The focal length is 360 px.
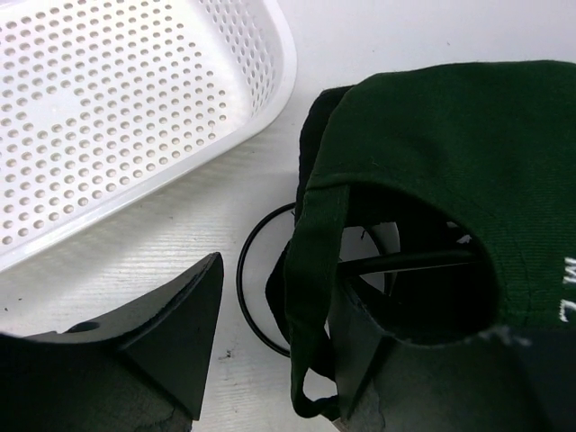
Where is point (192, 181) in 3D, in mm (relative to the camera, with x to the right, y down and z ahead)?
(-82, -34, 310)

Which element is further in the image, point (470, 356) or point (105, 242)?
point (105, 242)

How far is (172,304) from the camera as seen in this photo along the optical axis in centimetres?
9.1

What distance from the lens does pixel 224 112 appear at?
32.3cm

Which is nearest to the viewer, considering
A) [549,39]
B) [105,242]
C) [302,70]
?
[105,242]

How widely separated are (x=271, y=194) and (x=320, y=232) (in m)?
0.22

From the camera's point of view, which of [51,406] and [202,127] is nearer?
[51,406]

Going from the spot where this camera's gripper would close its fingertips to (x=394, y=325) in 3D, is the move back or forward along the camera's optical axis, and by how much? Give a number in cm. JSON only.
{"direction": "back", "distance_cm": 7.3}

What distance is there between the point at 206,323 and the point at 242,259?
0.19 m

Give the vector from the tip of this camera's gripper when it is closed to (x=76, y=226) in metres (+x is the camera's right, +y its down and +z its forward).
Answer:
(-0.117, -0.013, 0.055)

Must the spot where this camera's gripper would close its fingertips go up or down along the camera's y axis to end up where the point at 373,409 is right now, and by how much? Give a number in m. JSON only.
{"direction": "down", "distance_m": 0.022}

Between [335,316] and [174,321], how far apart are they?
0.05 metres

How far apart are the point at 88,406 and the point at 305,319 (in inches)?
2.73

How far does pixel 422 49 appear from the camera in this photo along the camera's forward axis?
1.291 ft

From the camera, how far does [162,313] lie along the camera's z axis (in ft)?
0.28

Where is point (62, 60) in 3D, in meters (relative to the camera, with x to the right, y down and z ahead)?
(-0.190, -0.136, 0.298)

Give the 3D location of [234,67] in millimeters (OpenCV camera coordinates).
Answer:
(-48, -142, 327)

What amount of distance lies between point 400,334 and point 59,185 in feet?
0.99

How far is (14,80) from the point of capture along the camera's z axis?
0.29 m

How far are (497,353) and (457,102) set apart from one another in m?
0.12

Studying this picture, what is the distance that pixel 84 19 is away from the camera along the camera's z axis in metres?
0.31

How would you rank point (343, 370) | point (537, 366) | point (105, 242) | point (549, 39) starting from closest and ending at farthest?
point (537, 366), point (343, 370), point (105, 242), point (549, 39)

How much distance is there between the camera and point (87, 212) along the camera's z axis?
0.21 meters

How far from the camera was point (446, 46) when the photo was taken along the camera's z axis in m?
0.40

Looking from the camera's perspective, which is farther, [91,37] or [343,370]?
[91,37]

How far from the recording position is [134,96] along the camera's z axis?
0.31 meters

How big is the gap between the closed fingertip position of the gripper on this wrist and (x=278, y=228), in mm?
172
